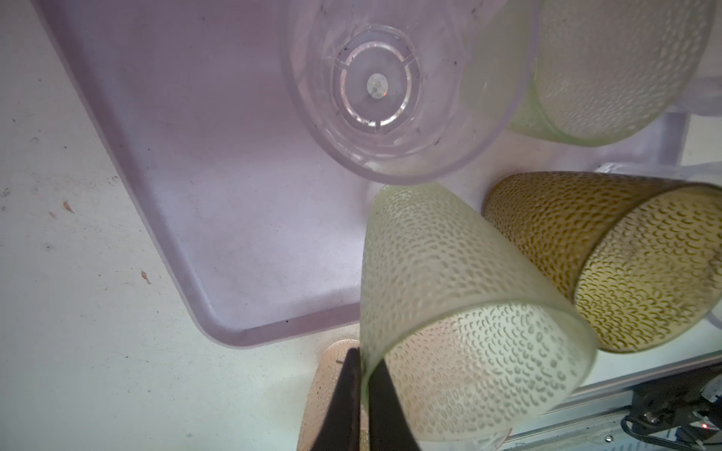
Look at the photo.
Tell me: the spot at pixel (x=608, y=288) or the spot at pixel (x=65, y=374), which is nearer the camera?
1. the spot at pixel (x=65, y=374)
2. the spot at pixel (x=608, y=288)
2.
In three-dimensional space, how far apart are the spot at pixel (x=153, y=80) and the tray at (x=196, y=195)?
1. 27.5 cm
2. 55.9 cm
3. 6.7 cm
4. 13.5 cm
3.
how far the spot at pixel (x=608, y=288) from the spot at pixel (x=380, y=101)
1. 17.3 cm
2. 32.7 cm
1.
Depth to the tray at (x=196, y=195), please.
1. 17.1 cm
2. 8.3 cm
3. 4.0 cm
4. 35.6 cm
1.
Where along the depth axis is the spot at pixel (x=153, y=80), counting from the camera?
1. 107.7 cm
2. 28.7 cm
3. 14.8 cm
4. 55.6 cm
3.
